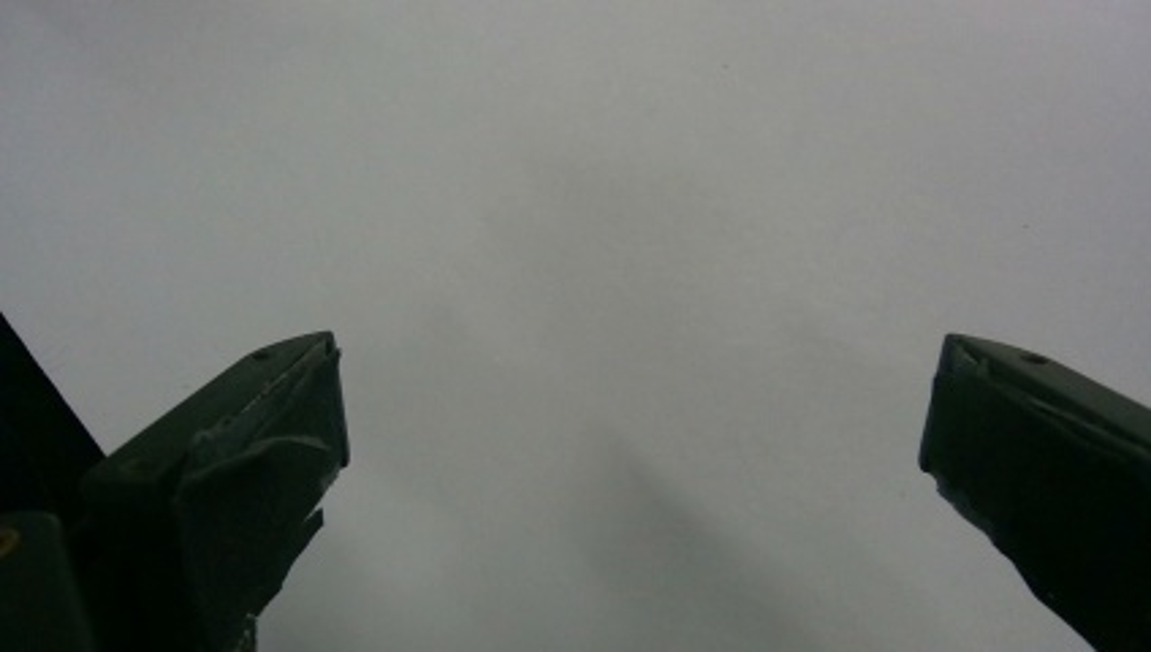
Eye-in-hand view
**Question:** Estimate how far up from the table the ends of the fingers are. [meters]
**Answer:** 0.048 metres.

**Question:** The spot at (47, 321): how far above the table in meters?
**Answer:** 0.000 metres.

